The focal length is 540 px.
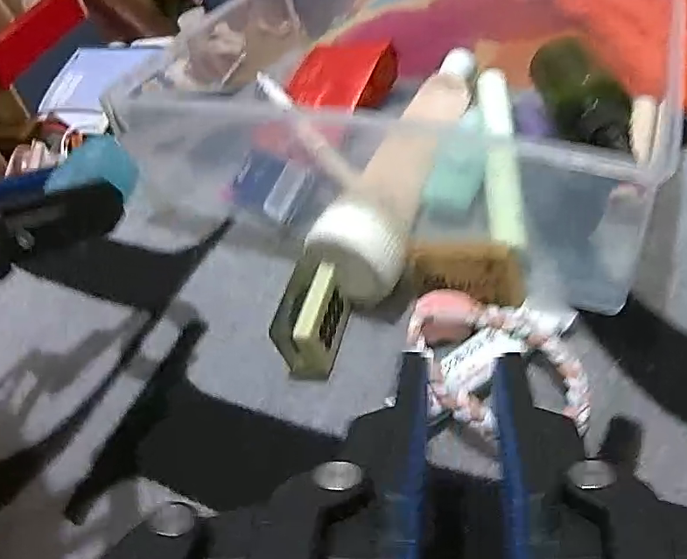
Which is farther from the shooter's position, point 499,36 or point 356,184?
point 499,36

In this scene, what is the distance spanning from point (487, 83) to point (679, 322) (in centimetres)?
14.8

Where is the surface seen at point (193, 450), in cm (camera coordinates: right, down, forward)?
(-5.8, 6.3, 19.1)

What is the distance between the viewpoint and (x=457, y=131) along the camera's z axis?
157 millimetres

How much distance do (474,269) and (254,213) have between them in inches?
4.67

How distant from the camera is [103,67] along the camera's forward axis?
894 mm

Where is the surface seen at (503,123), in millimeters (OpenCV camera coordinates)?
(72, -71, 233)

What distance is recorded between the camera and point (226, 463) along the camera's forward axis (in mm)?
185

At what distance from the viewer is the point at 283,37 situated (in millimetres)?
345

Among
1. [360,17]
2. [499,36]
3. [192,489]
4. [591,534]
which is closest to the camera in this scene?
[591,534]

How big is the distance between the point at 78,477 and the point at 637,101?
1.045ft

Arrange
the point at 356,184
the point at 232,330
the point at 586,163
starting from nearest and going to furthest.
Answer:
the point at 586,163, the point at 356,184, the point at 232,330

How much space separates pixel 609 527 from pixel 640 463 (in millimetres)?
106

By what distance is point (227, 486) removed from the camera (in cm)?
17.8

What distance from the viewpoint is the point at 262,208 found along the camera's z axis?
25.1 cm

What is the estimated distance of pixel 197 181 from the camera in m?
0.263

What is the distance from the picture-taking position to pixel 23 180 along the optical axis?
18.3 cm

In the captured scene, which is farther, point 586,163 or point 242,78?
point 242,78

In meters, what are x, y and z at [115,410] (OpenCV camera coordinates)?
(-0.099, 0.056, 0.212)

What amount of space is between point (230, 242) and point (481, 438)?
0.157 m

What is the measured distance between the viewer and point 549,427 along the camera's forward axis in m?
0.089

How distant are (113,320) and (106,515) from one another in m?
0.100

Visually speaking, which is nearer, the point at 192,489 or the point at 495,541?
the point at 495,541
